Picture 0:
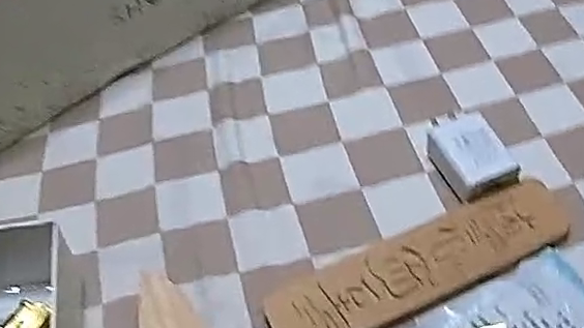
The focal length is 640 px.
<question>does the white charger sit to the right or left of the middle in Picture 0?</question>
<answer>Right.</answer>
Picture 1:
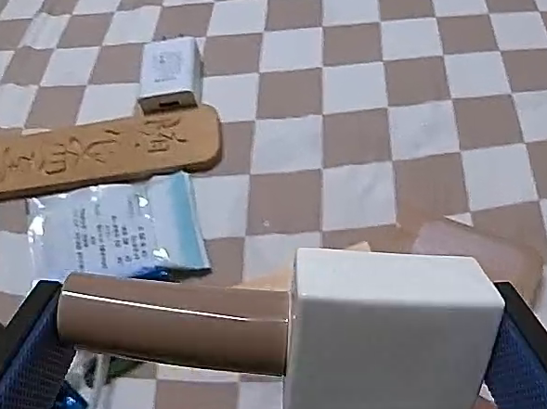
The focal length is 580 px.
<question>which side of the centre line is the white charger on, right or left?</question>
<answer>Left.</answer>
